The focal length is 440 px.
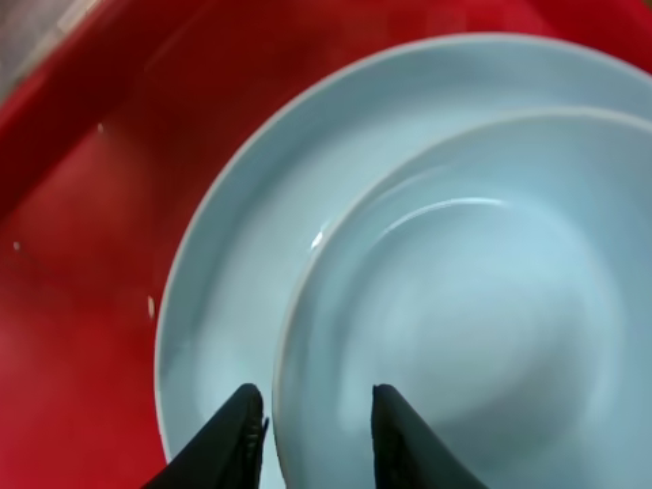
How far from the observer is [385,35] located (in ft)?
0.46

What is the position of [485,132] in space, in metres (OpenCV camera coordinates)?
(0.036, -0.026, 0.101)

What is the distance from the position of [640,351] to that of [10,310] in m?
0.19

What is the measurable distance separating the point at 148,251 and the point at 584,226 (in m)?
0.13

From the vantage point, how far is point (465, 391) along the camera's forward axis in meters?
0.13

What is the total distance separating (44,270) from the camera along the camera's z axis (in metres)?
0.14

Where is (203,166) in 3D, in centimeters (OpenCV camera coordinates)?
(-3.9, -2.5, 13.9)

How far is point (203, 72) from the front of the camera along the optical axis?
0.14 m

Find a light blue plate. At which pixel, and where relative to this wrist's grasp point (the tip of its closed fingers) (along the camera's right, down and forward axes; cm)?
(212, 272), offset (-3.0, -2.6, 3.1)

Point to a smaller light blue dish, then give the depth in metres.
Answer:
(470, 299), 0.127 metres

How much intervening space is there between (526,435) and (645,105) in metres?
0.10

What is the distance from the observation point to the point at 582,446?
0.412 ft

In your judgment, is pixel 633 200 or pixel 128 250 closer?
pixel 633 200

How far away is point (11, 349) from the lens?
13.7cm

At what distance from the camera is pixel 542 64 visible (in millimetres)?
122

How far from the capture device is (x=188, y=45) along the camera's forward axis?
136 mm

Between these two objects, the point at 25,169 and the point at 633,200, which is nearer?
the point at 633,200

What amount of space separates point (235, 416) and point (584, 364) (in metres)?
0.10
